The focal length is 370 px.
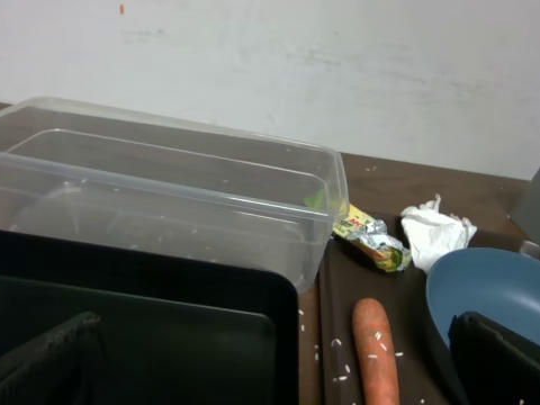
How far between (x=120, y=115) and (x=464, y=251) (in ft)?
1.218

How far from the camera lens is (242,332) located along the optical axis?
0.937 feet

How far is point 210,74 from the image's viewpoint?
56.2 centimetres

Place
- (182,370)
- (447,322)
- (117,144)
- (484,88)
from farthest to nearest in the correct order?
(484,88), (117,144), (447,322), (182,370)

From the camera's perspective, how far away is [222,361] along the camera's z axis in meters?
0.262

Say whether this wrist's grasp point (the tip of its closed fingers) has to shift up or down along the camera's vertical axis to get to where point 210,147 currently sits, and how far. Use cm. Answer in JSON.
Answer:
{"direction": "up", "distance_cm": 9.2}

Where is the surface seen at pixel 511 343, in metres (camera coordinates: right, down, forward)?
(0.049, 0.029, 0.073)

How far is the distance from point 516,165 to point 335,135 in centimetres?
33.5

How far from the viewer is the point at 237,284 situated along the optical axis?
0.294 metres

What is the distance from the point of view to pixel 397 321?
31.8 centimetres

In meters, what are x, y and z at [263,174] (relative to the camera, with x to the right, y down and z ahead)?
(-0.007, -0.030, 0.396)

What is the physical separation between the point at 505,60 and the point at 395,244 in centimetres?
40.9

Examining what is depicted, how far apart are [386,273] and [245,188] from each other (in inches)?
6.85

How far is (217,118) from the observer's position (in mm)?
598

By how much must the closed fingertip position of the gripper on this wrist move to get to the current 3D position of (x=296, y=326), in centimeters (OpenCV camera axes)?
(1.7, 5.3, 15.8)

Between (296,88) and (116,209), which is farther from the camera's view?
(296,88)

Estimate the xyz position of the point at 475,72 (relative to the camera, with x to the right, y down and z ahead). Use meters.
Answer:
(0.319, -0.202, 0.554)

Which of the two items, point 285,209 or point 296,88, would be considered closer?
point 285,209

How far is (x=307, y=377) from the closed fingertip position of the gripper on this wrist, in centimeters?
19.2

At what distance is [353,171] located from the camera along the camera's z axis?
1.859 feet

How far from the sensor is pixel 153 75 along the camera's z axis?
0.565 metres

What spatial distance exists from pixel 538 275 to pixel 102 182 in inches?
15.58

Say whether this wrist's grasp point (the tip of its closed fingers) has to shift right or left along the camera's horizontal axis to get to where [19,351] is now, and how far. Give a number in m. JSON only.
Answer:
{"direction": "left", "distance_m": 0.050}

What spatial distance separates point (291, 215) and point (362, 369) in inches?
4.78

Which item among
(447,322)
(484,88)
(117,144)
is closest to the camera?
(447,322)

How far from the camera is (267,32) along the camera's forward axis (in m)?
0.530
